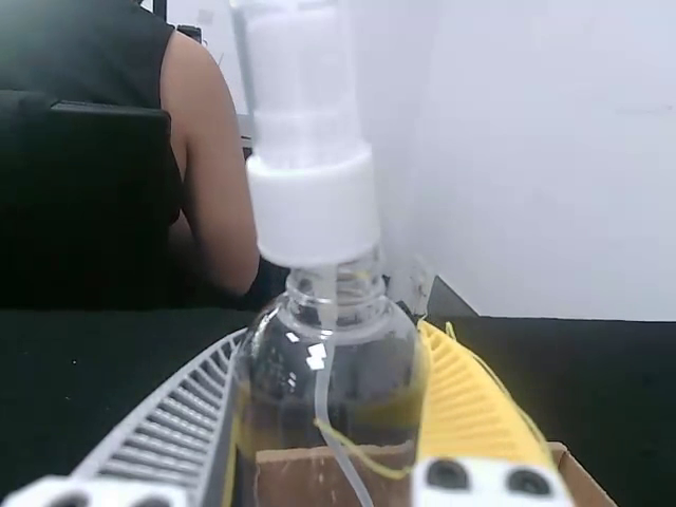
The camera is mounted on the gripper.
Camera distance of the spray-topped bottle located at (x=329, y=370)? Reply in plain English. -> From where the picture was taken, the spray-topped bottle located at (x=329, y=370) is about 3.8 inches away.
Which is nearest the camera out of pixel (x=58, y=405) and pixel (x=176, y=188)? Reply in plain English. -> Comparing pixel (x=58, y=405) with pixel (x=176, y=188), the nearer to the camera is pixel (x=58, y=405).
Of the two, pixel (x=525, y=43) and pixel (x=57, y=335), which is closest to the camera? Reply in plain English. -> Of pixel (x=525, y=43) and pixel (x=57, y=335), nearest the camera position is pixel (x=57, y=335).
